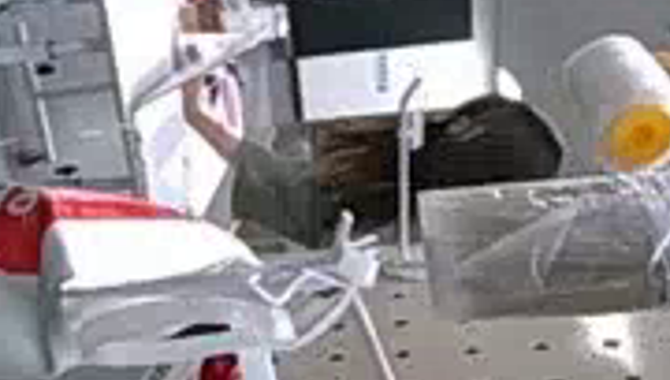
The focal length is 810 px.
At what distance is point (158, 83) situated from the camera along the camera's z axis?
157.1 centimetres

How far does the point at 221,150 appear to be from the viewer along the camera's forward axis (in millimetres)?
1883

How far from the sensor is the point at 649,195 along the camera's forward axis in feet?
0.769

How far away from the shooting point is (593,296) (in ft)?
0.718

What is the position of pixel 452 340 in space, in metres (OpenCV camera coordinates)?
(0.051, 0.068, 0.362)

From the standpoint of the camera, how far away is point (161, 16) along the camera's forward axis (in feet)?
5.352

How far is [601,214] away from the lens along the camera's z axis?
229 millimetres

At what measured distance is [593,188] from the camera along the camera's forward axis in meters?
0.238

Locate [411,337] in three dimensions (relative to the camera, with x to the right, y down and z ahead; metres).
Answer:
(0.034, 0.068, 0.371)

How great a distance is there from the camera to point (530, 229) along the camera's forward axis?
0.226 m

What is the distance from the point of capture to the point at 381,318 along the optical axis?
1.279 ft

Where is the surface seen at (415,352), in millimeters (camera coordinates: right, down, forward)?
(35, 72, 358)
